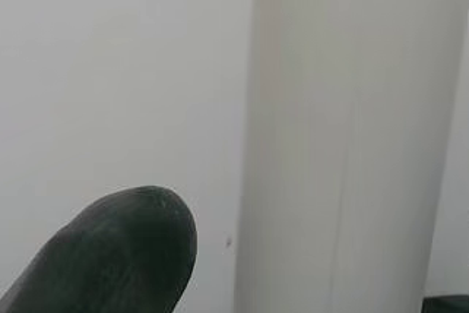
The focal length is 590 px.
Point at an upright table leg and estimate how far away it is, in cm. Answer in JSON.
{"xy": [354, 158], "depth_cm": 8.6}
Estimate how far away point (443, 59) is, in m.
0.087
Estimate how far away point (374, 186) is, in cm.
8.7
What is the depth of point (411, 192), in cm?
8.9
